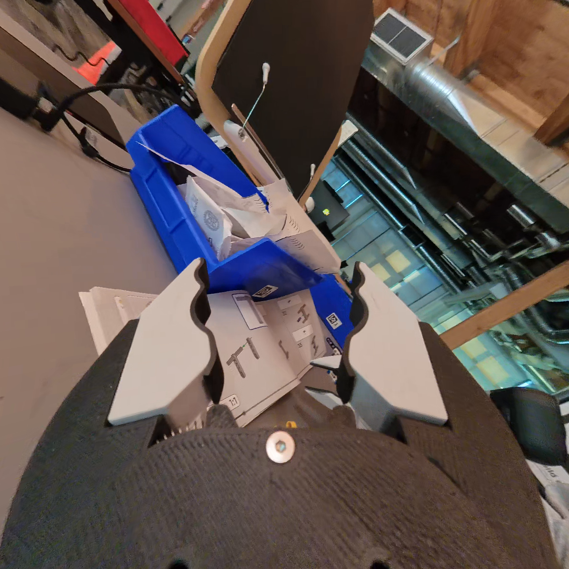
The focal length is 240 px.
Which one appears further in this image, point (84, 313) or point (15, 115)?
point (15, 115)

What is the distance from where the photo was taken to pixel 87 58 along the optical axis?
98.82 inches

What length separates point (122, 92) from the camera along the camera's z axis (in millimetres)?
2937

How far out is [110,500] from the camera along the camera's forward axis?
43 millimetres

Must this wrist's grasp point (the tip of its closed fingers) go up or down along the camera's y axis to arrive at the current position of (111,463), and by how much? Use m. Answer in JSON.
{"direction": "down", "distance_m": 0.052}

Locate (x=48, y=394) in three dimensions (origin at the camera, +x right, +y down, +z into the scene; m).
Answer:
(-0.108, 0.050, 0.109)

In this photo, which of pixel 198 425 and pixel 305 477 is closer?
pixel 305 477

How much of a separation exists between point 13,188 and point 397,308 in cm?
24.6

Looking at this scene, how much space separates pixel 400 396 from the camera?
64 millimetres

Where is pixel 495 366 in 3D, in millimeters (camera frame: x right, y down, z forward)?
(4356, 1689, 4939)

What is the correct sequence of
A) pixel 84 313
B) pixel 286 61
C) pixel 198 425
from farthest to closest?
1. pixel 286 61
2. pixel 84 313
3. pixel 198 425

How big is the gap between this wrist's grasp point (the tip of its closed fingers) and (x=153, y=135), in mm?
259

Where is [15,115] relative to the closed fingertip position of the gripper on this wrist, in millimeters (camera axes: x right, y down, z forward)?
(-227, -128, 49)

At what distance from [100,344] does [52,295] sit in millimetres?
39

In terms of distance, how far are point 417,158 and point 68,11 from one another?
5.491 meters

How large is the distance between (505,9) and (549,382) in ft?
16.606

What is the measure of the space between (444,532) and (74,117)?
44.7cm

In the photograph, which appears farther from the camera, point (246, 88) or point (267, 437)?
point (246, 88)

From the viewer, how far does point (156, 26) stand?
118.9 centimetres

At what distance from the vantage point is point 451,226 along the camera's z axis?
14.325ft

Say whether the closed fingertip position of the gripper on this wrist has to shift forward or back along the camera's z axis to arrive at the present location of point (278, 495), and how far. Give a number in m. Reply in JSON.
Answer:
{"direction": "back", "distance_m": 0.109}

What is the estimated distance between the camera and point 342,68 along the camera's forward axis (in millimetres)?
469

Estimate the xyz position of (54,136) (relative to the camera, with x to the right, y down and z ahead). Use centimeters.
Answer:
(-21.9, -14.1, 22.7)

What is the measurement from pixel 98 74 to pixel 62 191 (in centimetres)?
248.4

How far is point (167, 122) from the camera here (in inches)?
11.05

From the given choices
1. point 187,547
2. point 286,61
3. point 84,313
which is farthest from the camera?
point 286,61

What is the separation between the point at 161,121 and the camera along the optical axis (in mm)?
277
